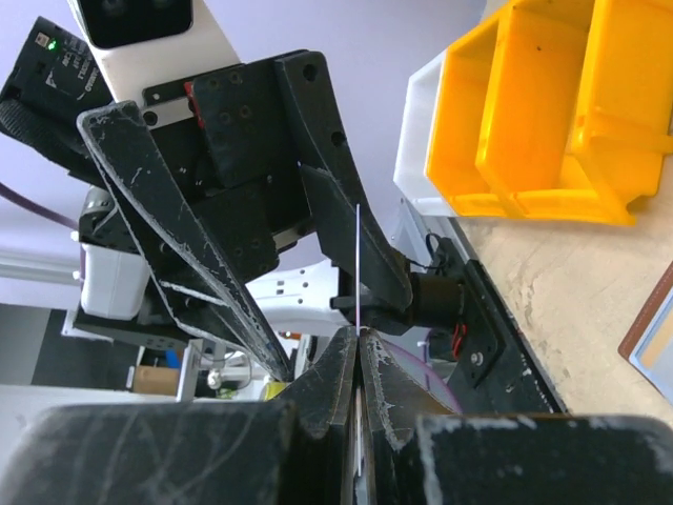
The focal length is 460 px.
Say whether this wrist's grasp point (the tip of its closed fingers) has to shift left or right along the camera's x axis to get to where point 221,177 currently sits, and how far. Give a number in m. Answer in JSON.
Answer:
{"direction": "left", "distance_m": 0.061}

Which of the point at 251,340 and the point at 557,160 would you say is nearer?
the point at 251,340

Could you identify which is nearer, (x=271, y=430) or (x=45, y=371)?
(x=271, y=430)

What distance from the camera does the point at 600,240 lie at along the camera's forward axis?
1.112 ft

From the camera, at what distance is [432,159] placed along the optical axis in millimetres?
492

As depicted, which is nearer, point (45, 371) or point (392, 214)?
point (392, 214)

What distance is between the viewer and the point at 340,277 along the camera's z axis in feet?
1.59

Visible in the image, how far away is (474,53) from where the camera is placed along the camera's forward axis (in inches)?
18.03

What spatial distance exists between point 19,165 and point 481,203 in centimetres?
67.7

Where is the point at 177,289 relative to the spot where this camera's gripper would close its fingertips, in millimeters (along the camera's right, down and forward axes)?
(-79, -11, 62)

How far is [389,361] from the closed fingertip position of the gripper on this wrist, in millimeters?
43

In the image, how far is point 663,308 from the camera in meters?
0.27

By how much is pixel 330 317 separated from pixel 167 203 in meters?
0.31

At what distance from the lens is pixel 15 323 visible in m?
2.87

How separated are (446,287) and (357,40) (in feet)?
1.20

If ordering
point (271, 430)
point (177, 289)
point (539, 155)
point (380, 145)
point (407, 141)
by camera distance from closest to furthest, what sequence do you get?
point (271, 430)
point (177, 289)
point (539, 155)
point (407, 141)
point (380, 145)

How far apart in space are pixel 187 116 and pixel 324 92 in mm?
61

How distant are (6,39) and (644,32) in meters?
0.71

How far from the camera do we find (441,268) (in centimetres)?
57.5

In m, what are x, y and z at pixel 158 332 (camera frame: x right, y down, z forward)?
(-0.196, 0.089, 0.515)

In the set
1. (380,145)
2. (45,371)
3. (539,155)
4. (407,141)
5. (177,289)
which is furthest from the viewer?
(45,371)

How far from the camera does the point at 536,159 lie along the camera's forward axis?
381 millimetres

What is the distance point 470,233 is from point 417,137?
5.93 inches

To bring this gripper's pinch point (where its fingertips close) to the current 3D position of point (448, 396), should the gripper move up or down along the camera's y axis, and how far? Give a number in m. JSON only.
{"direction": "down", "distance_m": 0.141}

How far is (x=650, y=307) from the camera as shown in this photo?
282 mm

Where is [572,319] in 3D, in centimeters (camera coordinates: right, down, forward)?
(19.2, 5.4, 35.6)

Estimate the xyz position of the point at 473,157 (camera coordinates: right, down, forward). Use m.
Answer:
(0.150, -0.104, 0.491)
